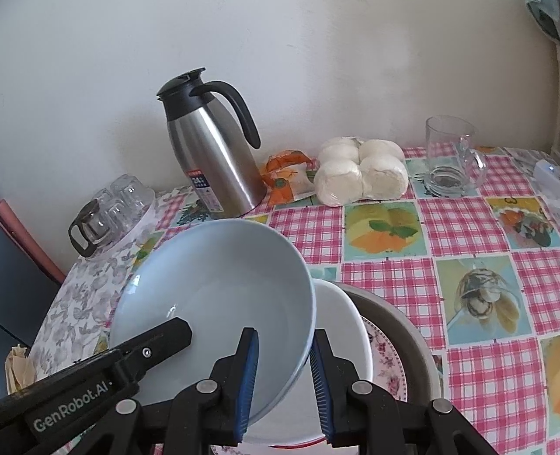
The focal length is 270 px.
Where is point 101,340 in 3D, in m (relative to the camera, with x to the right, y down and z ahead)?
(-0.322, 0.190, 0.372)

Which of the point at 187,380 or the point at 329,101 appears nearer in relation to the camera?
the point at 187,380

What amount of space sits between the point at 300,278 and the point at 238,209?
37.9 cm

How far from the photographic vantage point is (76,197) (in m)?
0.817

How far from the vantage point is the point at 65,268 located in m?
1.239

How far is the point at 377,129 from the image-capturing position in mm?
535

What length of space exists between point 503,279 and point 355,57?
460mm

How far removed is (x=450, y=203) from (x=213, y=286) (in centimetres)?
38.1

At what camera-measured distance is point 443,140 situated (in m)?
0.320

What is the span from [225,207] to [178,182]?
0.315 meters

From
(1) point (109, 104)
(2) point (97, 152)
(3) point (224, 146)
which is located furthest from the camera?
(2) point (97, 152)

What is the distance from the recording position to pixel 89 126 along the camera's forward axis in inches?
24.03

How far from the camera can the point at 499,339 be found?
7.80 inches

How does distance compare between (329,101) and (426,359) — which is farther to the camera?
(329,101)

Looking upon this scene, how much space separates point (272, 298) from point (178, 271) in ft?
0.207

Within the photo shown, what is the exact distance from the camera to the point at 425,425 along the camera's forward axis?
0.175 feet

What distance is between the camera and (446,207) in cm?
35.8

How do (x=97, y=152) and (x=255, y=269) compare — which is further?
(x=97, y=152)

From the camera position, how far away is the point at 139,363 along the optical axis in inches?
3.67

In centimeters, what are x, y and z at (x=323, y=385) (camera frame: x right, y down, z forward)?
(1.5, 5.3, 7.9)

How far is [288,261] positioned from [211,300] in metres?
0.059

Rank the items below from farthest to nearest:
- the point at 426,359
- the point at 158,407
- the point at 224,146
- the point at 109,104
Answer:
the point at 109,104 → the point at 224,146 → the point at 426,359 → the point at 158,407

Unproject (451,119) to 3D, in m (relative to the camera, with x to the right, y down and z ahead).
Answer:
(0.274, -0.187, 0.347)
